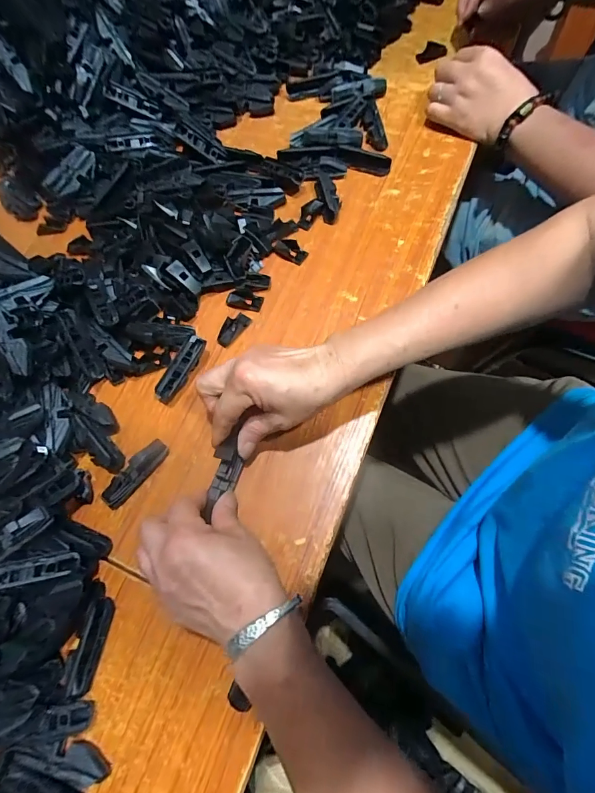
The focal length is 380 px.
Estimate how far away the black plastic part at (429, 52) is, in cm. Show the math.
Opposite edges: (415, 57), (446, 46)
Actual size ≈ 4.6 cm
Size in pixels = √((446 − 415)² + (57 − 46)²) = 33 px
Distance = focal length × actual size / size in pixels = 380 × 4.6 / 33 = 53.0 cm
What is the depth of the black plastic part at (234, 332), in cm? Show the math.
Opposite edges: (245, 314), (218, 343)
Actual size ≈ 4.3 cm
Size in pixels = √((245 − 218)² + (343 − 314)²) = 40 px
Distance = focal length × actual size / size in pixels = 380 × 4.3 / 40 = 40.9 cm
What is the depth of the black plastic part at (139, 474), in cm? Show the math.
Opposite edges: (163, 442), (105, 504)
Actual size ≈ 8.1 cm
Size in pixels = √((163 − 105)² + (504 − 442)²) = 85 px
Distance = focal length × actual size / size in pixels = 380 × 8.1 / 85 = 36.2 cm
